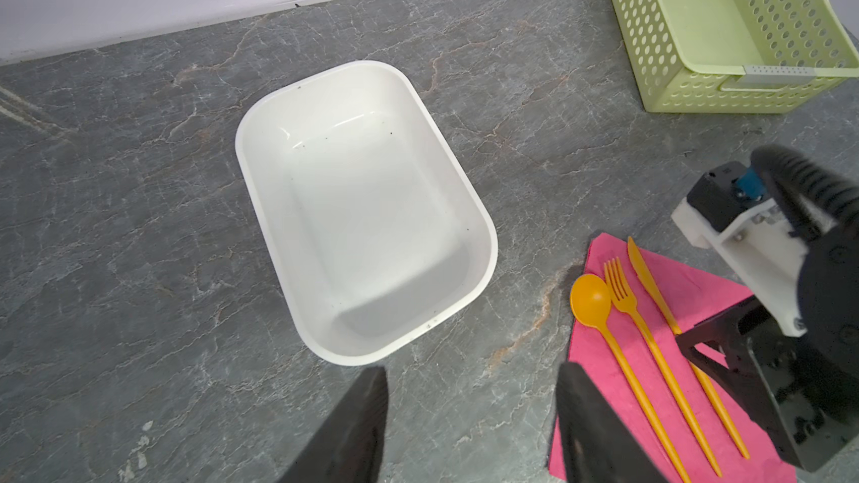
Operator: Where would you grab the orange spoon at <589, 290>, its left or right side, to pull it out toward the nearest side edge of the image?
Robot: Right
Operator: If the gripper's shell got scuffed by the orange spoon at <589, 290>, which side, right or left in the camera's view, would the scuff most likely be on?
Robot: Right
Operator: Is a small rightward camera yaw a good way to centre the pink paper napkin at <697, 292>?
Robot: Yes
